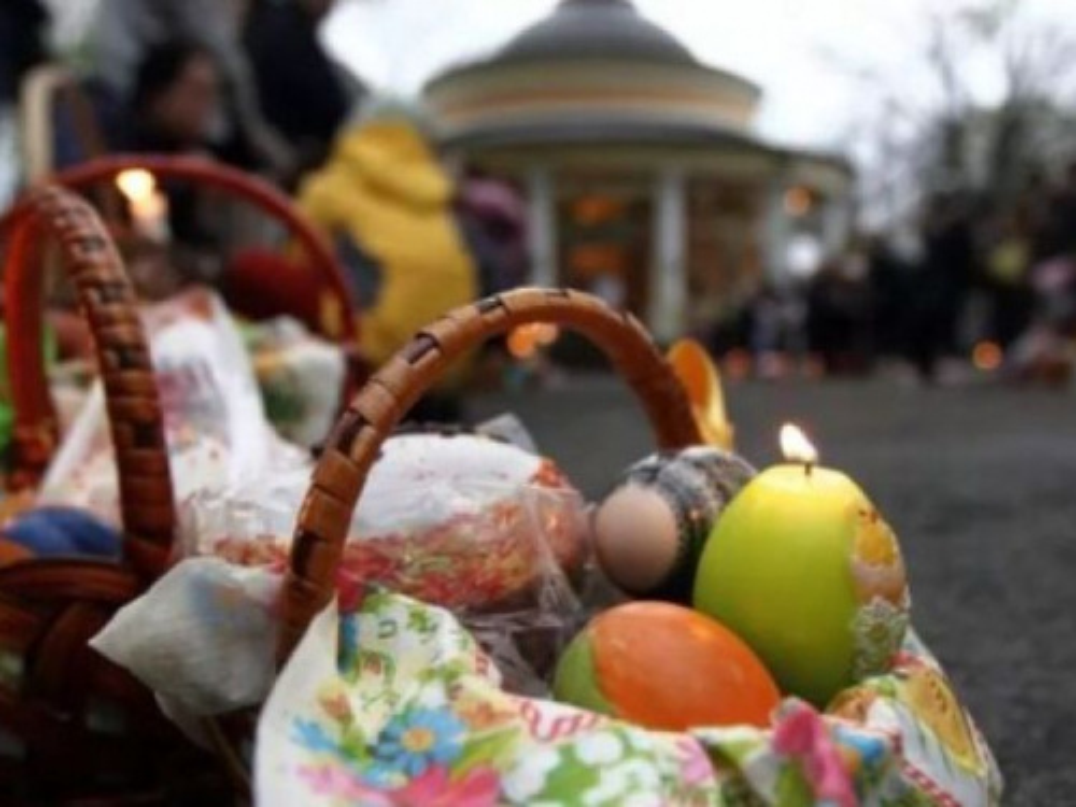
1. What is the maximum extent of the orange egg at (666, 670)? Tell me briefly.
I'd say 62 millimeters.
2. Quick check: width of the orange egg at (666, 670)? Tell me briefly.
That'd be about 36 millimeters.
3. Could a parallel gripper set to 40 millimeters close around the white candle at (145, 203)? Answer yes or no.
Yes
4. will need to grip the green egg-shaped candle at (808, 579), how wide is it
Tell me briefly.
Close to 69 millimeters.
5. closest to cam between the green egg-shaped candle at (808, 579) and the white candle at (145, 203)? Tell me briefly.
The green egg-shaped candle, it seems.
